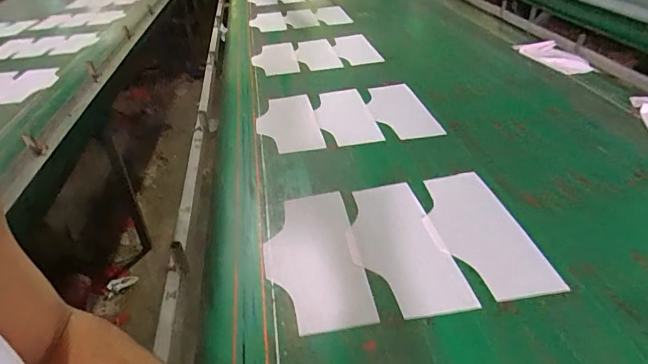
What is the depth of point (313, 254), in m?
0.74
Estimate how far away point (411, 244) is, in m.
0.75
